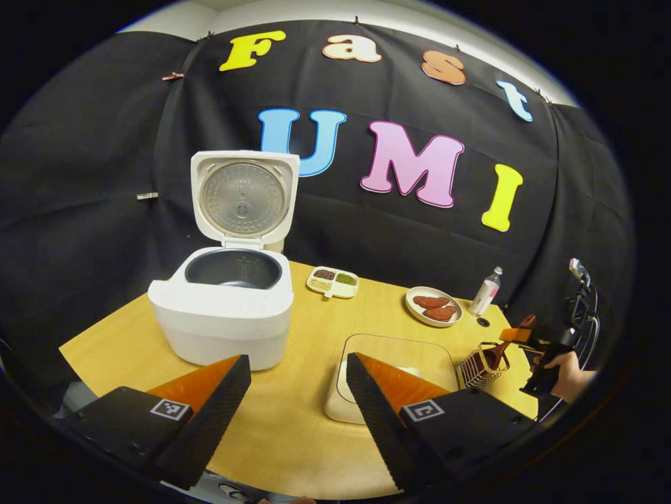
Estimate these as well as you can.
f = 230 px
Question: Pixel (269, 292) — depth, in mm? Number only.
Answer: 298

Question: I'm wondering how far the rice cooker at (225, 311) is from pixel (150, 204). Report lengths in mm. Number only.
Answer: 882

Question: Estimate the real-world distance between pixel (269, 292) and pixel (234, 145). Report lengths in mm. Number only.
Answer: 722

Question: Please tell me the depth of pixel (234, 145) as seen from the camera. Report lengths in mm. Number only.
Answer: 700

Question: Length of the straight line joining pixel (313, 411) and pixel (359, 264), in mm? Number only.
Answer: 621

